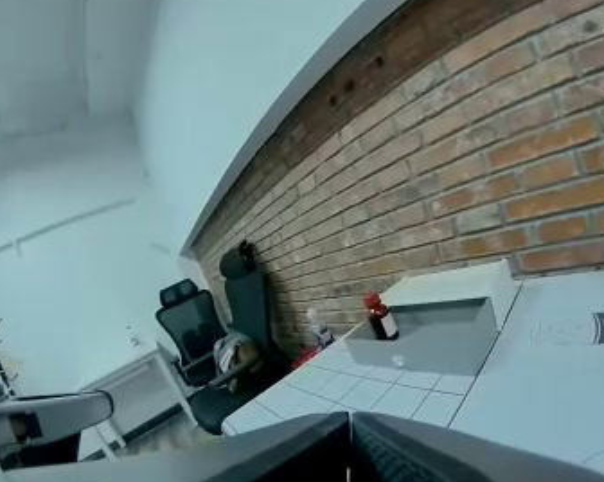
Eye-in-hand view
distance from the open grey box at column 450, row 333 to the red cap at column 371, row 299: 0.16 meters
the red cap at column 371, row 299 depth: 0.49 meters
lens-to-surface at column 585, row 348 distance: 0.21 meters
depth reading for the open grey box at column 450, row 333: 0.41 meters
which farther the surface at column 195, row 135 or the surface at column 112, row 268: the surface at column 112, row 268
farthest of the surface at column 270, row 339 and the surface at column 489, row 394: the surface at column 270, row 339
